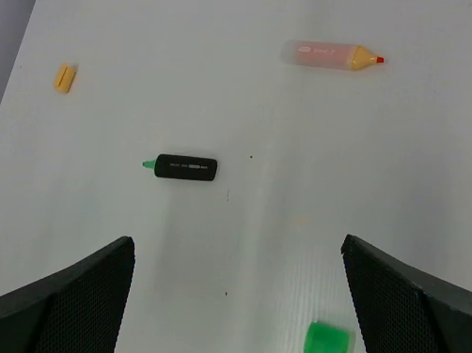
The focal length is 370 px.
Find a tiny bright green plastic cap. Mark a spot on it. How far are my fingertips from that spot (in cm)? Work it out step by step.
Where the fingertips would meet: at (237, 246), depth ≈ 14.9 cm
Tiny bright green plastic cap: at (325, 344), depth ≈ 28.5 cm
Ahead = object depth − fingertip depth = 28.5 − 14.9 = 13.6 cm
Right of the fingertips ≈ 6.7 cm
Down from the fingertips ≈ 9.5 cm
Distance = √(ahead² + right² + down²) = √(13.6² + 6.7² + 9.5²) = 17.9 cm
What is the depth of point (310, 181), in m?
0.338
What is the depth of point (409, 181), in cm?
29.7
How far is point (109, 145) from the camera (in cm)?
48.5
